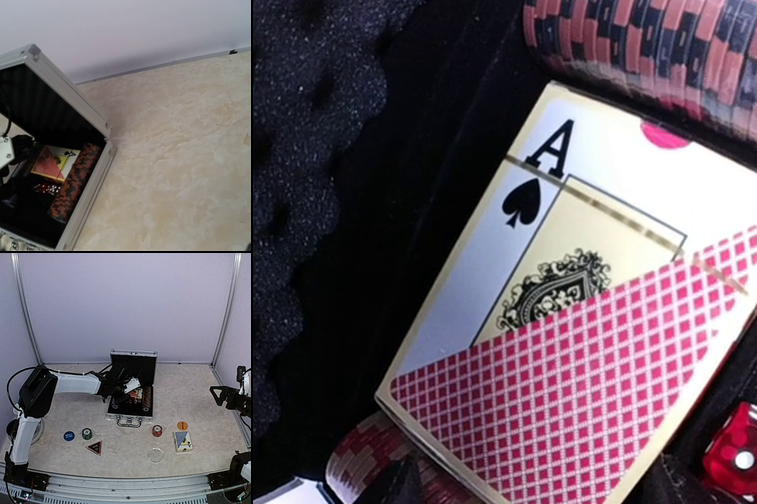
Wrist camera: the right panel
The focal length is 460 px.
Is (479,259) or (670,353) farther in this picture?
(479,259)

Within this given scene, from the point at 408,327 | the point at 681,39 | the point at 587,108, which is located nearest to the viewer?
the point at 681,39

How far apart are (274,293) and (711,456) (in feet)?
0.38

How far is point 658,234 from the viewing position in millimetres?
90

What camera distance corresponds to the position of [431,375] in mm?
117

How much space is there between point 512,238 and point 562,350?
0.03m

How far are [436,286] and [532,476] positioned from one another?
53 millimetres

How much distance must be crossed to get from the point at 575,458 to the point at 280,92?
0.11 m

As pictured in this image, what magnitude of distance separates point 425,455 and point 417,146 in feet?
0.26

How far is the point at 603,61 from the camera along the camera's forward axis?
94 millimetres

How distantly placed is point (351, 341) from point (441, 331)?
0.03 metres

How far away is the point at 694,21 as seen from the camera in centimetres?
7.6

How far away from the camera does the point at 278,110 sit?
0.10 m

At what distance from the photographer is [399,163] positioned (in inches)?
4.60

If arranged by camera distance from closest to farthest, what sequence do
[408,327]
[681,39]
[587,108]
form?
[681,39]
[587,108]
[408,327]

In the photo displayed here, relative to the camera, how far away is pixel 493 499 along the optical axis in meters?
0.10

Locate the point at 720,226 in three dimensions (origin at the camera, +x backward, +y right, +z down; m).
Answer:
(-0.084, 0.042, -0.005)

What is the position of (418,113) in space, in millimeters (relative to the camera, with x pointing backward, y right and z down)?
(-114, -22, -35)

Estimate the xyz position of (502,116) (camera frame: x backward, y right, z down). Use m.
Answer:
(-0.113, -0.001, -0.034)

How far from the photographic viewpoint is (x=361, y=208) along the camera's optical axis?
119mm

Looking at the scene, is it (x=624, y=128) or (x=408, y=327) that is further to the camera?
(x=408, y=327)

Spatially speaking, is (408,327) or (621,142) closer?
(621,142)

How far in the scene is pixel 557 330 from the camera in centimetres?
10.0
